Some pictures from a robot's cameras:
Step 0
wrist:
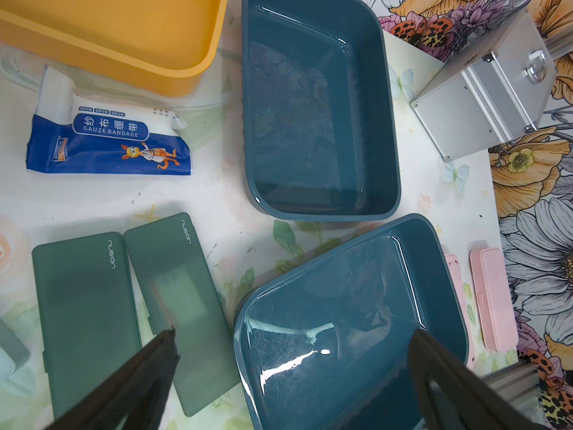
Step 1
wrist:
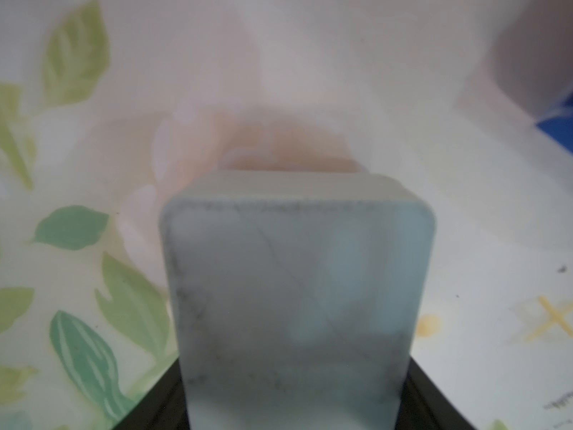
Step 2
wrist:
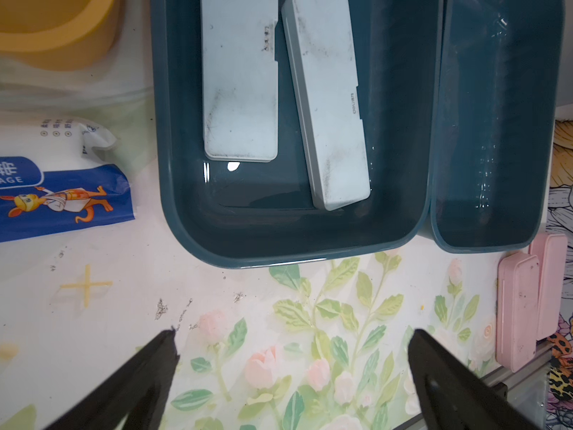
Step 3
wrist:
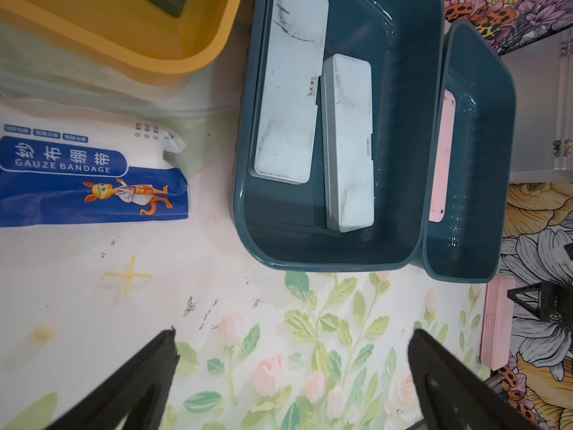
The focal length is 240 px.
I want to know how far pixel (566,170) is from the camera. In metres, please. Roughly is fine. Approximately 0.42 m
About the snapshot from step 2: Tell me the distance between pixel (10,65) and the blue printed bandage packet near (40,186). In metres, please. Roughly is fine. Approximately 0.08 m
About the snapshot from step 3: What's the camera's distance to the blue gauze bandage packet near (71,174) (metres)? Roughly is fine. Approximately 0.16 m
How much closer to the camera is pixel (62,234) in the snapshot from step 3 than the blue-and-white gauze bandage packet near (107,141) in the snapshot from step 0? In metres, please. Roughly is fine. 0.07 m
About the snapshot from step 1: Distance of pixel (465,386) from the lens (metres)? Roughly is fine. Approximately 0.12 m
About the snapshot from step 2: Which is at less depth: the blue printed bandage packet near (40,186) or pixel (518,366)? The blue printed bandage packet near (40,186)
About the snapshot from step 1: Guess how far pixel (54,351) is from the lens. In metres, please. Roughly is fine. Approximately 0.11 m
